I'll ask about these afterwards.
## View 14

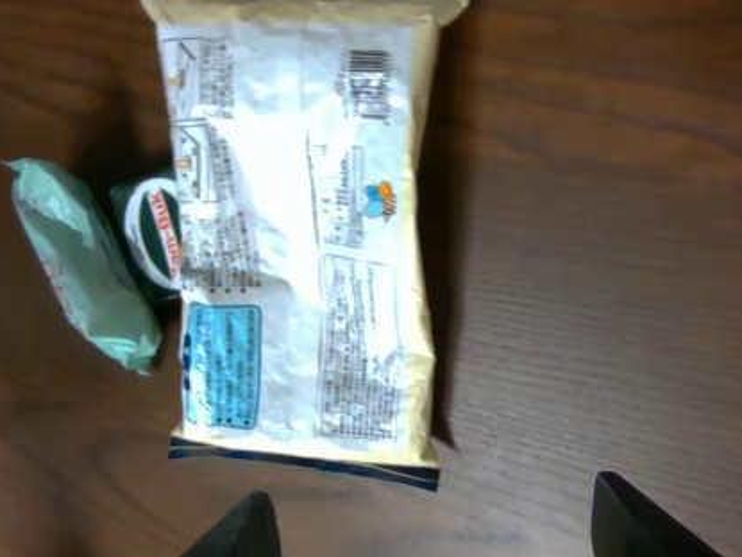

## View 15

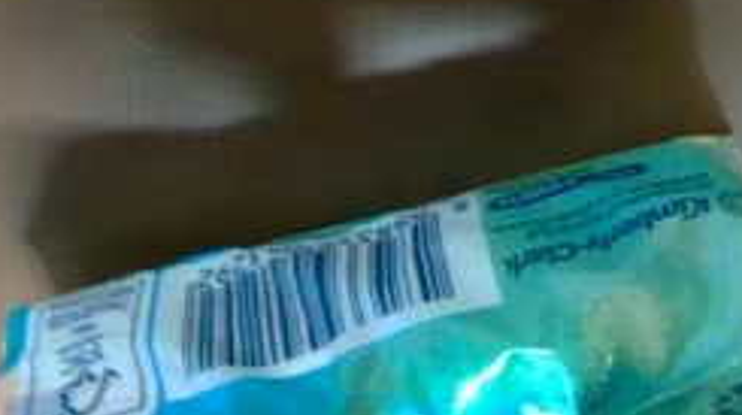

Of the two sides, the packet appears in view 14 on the left.
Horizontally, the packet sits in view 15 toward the right.
